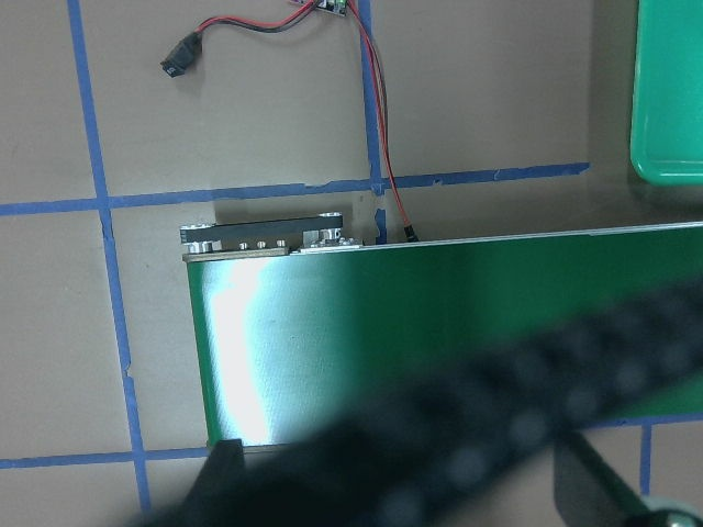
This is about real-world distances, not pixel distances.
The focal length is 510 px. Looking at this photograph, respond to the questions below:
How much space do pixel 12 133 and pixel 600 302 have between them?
0.503m

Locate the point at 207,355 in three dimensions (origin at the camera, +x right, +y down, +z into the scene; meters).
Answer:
(-0.114, 0.069, 0.393)

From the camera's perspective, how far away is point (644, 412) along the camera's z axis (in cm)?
40.6

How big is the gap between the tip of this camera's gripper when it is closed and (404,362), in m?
0.238

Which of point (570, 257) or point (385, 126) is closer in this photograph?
point (570, 257)

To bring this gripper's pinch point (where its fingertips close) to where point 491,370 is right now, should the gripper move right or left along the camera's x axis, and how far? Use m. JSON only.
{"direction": "right", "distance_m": 0.036}

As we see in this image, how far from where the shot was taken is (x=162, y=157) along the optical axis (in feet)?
1.437

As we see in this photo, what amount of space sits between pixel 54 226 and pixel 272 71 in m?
0.234

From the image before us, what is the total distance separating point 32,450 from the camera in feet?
1.570

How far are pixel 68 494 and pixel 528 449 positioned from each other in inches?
18.58

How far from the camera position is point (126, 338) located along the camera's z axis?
0.462m

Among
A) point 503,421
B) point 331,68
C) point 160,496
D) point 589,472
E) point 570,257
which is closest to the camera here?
point 589,472

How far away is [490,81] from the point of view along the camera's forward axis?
0.430 m

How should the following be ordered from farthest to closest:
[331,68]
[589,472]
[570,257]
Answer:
1. [331,68]
2. [570,257]
3. [589,472]

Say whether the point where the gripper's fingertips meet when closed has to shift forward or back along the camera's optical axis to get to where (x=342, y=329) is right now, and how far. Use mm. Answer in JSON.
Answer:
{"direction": "forward", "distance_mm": 230}

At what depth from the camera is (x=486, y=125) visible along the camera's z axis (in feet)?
1.429

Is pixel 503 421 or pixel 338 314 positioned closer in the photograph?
pixel 503 421

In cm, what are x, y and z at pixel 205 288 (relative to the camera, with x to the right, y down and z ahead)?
(-11.2, 1.7, 38.5)

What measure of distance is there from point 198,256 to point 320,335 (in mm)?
109

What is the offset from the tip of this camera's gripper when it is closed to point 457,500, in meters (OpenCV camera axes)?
(0.019, 0.015, -0.003)

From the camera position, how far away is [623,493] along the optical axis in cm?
11.1

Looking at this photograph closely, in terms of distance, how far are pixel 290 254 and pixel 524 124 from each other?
23.0 centimetres

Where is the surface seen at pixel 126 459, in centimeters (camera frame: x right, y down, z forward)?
(-21.5, 18.3, 48.1)

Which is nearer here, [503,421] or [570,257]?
[503,421]

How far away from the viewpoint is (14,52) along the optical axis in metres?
0.424

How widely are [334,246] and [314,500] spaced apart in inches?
11.07

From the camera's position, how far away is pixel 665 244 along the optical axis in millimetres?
381
